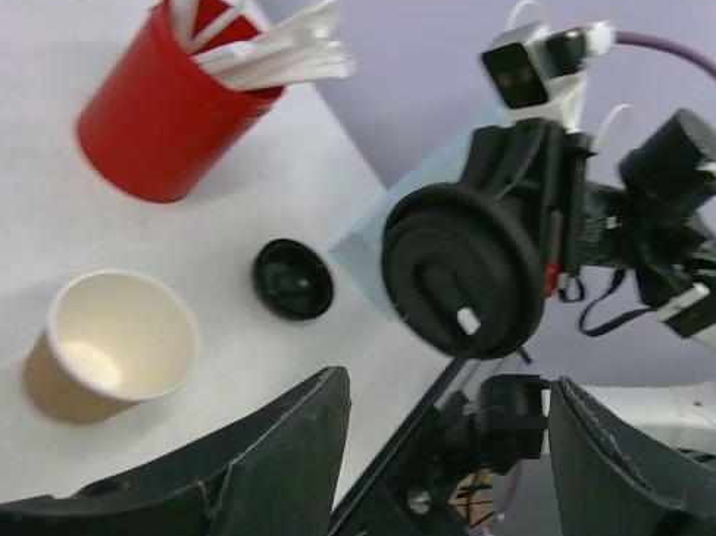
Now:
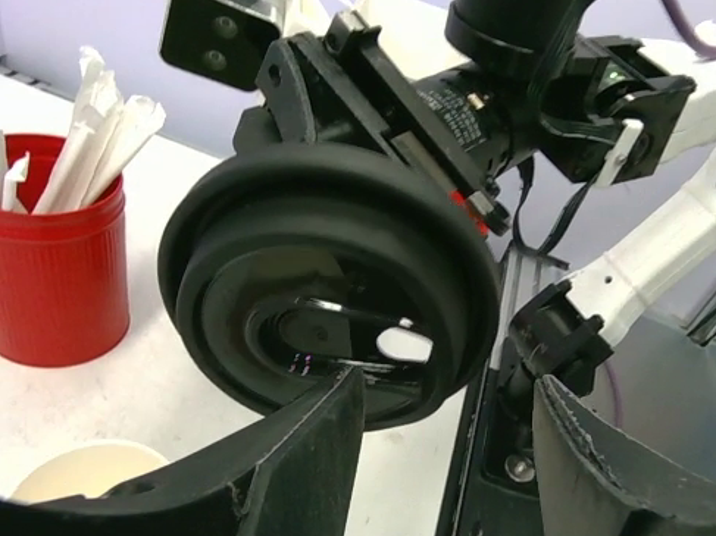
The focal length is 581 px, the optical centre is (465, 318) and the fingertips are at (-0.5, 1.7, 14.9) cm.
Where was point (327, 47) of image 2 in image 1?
[563, 140]
